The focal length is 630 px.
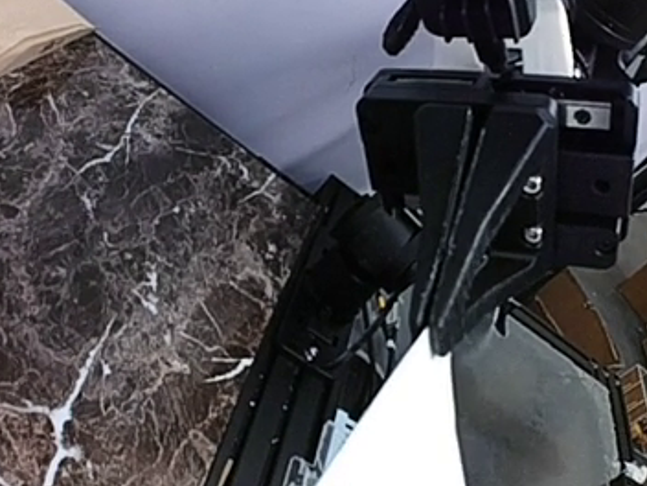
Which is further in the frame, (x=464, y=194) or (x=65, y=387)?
(x=65, y=387)

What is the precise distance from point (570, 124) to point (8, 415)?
375 millimetres

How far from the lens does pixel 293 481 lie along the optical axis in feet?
1.554

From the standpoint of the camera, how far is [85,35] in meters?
0.679

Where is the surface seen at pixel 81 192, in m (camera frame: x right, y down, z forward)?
(-0.217, -0.042, 0.537)

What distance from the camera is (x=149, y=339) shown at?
1.599 feet

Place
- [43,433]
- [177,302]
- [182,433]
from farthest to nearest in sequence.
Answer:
[177,302]
[182,433]
[43,433]

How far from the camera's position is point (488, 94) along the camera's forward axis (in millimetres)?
207

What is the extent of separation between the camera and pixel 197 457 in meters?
0.444

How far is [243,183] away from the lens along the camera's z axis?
0.692 meters

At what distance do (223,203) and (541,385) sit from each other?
18.53 inches

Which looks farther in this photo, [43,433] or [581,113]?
[43,433]

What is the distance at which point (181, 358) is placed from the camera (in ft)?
1.627

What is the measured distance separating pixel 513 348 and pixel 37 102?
0.644m

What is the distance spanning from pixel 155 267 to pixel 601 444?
63.0 centimetres

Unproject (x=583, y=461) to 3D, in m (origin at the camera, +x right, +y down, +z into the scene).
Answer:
(0.325, 0.284, 0.728)

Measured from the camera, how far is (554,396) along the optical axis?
787 mm

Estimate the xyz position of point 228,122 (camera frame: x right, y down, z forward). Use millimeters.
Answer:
(-123, -153, 794)

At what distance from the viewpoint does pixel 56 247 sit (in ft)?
1.589

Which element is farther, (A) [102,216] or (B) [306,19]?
(B) [306,19]

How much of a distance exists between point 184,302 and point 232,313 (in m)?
0.047

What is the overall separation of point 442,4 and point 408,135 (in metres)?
0.052

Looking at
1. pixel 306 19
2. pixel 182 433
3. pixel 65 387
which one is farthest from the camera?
pixel 306 19
